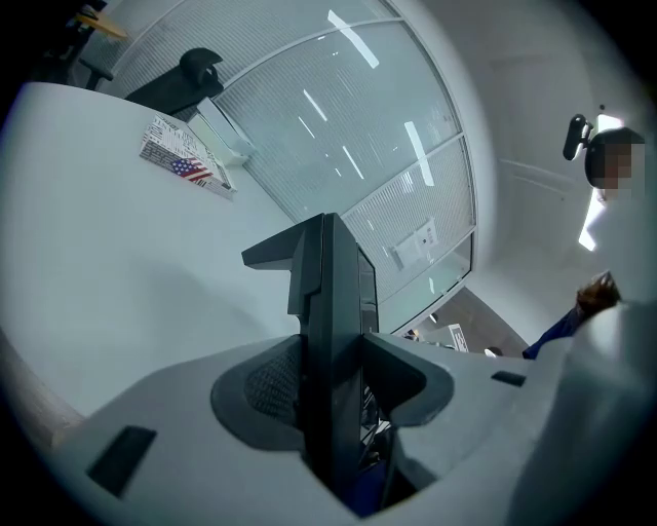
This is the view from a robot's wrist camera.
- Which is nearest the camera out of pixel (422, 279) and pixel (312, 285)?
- pixel (312, 285)
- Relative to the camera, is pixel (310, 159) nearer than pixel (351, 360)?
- no
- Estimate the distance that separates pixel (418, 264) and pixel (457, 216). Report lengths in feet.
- 2 ft
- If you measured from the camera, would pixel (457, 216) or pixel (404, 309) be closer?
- pixel (457, 216)
